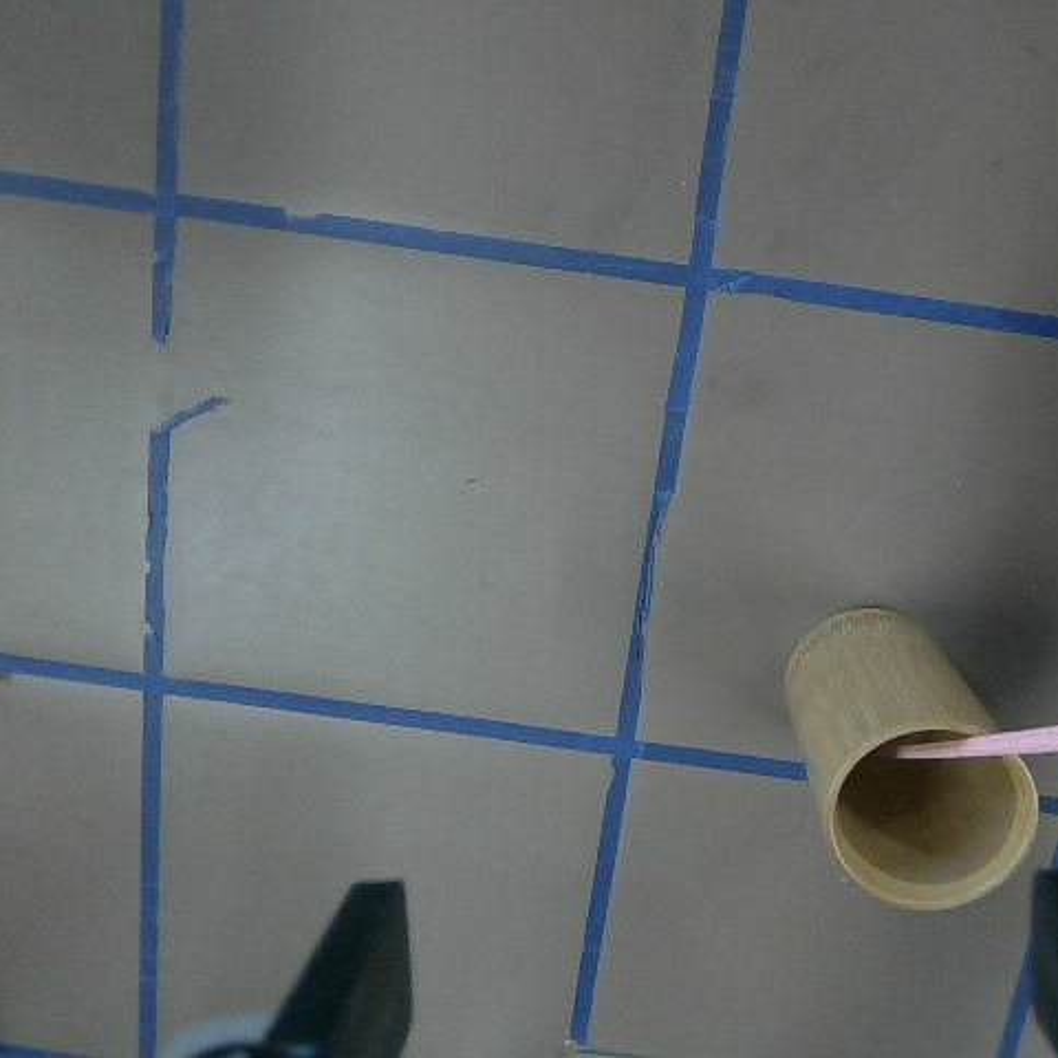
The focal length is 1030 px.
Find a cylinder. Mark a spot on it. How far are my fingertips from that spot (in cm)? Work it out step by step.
Where the fingertips would meet: pixel (712, 898), depth ~ 16.0 cm
Cylinder: pixel (929, 836), depth ~ 44.5 cm
Forward = object depth - fingertip depth = 44.5 - 16.0 = 28.5 cm
Right of the fingertips ~ 11.5 cm
Down from the fingertips ~ 7.6 cm
Total distance = sqrt(forward**2 + right**2 + down**2) = sqrt(28.5**2 + 11.5**2 + 7.6**2) = 31.7 cm
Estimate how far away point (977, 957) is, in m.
0.558
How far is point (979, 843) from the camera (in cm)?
42.1
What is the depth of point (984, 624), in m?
0.510
